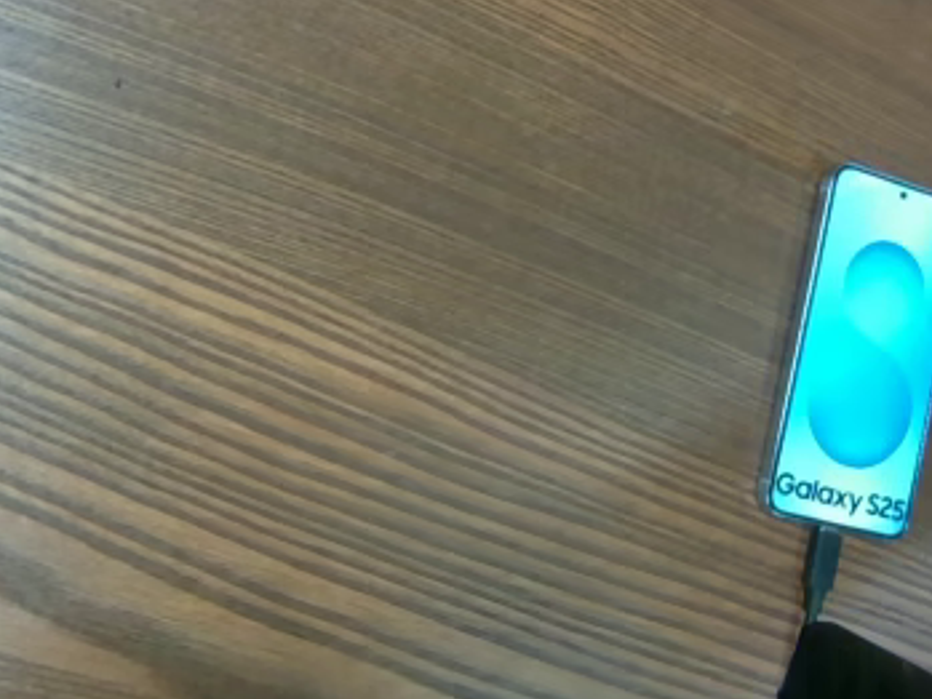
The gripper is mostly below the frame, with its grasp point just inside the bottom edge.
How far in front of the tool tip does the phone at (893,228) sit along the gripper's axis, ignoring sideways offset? Estimated 0.273 m.
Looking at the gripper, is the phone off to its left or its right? The answer is right.
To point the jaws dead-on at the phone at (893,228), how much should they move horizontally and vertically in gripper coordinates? Move the gripper 0.215 m right and 0.033 m down.
